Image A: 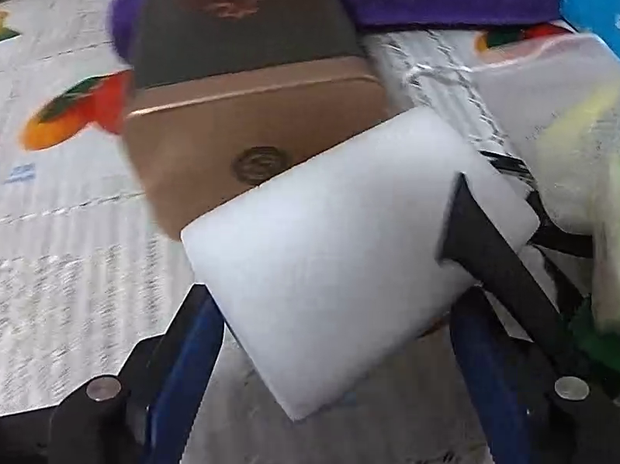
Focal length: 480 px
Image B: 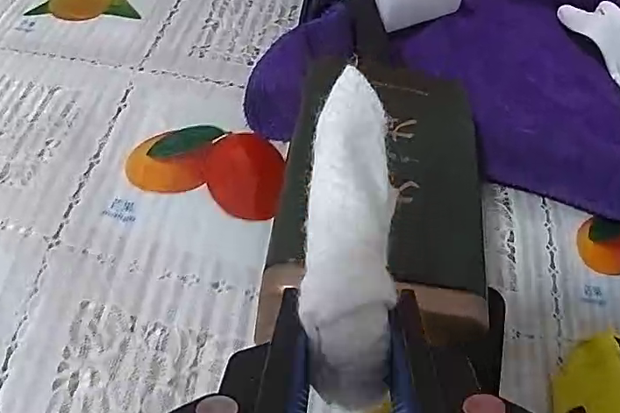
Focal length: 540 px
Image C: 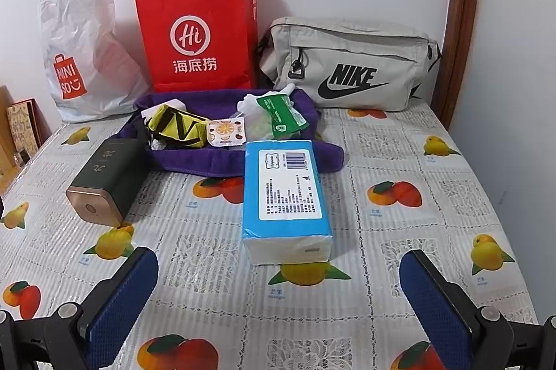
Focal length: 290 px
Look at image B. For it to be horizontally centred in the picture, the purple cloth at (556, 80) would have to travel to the left.
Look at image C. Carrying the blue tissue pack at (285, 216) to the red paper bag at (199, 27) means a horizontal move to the left in the frame.
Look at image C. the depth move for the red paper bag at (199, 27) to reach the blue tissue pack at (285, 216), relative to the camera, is closer
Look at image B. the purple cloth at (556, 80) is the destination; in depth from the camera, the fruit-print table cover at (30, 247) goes farther
